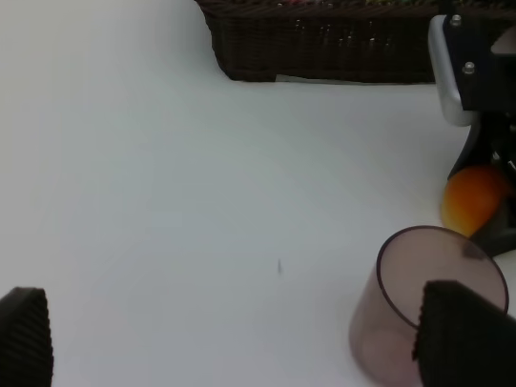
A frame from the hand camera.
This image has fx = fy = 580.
Does the dark basket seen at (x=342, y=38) lie closer than 0.5 m to the tips of the claw? (yes/no)
=> yes
On which side, left or right, of the fingers is the cup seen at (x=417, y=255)?
=> right
From the fingertips, how far forward (along the gripper axis) is the cup? Measure in m. Round it.
=> 0.19 m
